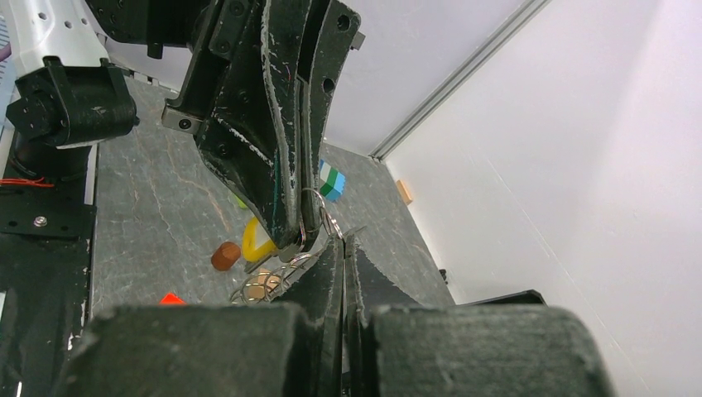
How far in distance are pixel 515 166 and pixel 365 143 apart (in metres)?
0.414

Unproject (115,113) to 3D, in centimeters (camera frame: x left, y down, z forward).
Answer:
(23.2, -8.5, 35.2)

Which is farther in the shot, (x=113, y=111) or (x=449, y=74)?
(x=449, y=74)

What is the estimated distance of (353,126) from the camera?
0.968 meters

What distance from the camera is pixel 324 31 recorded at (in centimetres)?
17.0

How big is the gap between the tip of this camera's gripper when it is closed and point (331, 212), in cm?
57.7

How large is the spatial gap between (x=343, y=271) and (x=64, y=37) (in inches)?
14.92

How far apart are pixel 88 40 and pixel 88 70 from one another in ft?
0.103

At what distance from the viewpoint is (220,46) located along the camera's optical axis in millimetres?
166

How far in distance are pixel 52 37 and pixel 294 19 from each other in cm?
29.2

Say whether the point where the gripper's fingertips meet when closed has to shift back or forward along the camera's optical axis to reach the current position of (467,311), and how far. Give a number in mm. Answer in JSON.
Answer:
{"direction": "back", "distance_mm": 116}

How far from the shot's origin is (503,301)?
2.196 ft

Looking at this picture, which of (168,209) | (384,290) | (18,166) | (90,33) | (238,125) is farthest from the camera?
(168,209)

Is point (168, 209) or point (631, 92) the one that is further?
point (631, 92)

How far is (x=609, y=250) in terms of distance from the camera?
2.148 feet

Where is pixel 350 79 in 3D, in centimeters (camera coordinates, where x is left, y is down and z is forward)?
(-0.3, -28.3, 84.4)

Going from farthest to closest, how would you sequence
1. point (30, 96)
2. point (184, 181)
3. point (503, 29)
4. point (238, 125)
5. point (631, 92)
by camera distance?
point (503, 29) > point (631, 92) > point (184, 181) > point (30, 96) > point (238, 125)

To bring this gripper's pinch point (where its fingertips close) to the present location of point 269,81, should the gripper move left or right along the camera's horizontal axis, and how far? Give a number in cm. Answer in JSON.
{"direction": "left", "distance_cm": 3.3}

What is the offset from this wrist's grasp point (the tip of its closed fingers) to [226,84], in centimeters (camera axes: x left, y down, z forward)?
(5.7, -7.2, 2.1)

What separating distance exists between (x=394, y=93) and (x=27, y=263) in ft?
2.595

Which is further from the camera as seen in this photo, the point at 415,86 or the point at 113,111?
the point at 415,86

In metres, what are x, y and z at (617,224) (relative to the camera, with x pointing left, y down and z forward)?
(-0.494, 0.046, 0.652)

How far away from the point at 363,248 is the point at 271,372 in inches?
27.36

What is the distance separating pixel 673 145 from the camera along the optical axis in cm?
61.6

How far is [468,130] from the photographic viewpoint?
90.3cm

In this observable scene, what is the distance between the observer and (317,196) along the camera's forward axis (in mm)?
157

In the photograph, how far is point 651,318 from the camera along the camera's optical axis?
23.54 inches
